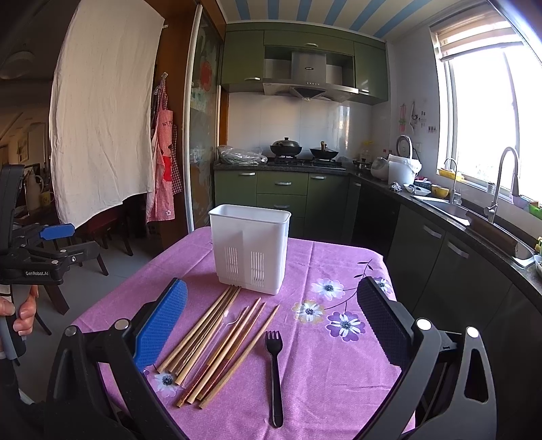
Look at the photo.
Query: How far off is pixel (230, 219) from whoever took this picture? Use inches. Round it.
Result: 14 inches
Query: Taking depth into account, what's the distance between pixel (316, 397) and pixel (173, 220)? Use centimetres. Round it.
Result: 146 centimetres
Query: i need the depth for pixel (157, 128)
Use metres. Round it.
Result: 1.14 metres
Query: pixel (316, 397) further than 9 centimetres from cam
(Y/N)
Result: Y
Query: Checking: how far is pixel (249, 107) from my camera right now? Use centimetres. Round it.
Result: 209 centimetres
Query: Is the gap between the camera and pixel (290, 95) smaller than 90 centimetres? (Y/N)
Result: N
